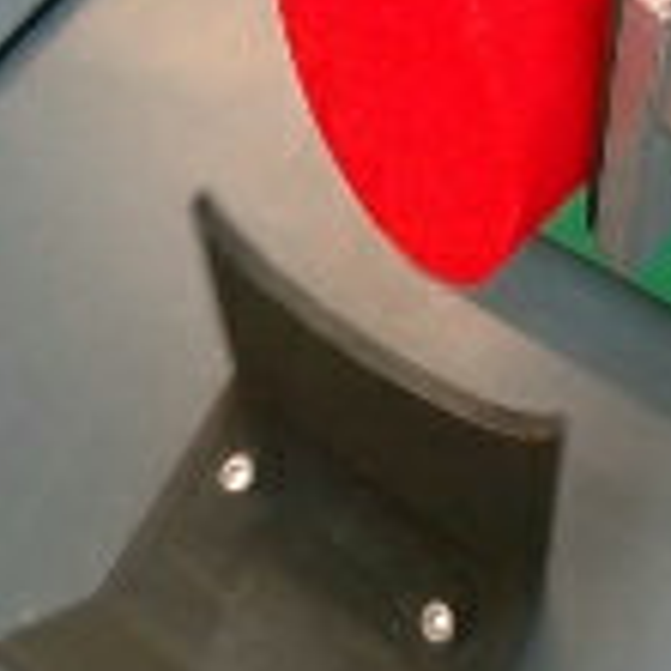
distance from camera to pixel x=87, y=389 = 349 mm
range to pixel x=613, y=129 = 126 mm
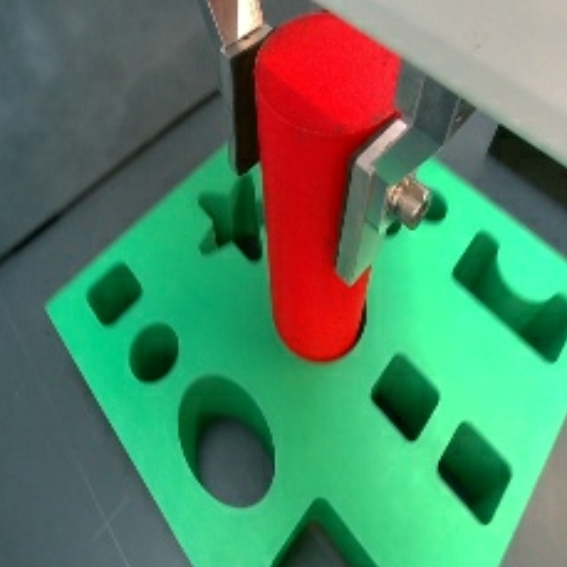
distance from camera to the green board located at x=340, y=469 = 181 mm
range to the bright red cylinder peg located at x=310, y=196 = 140 mm
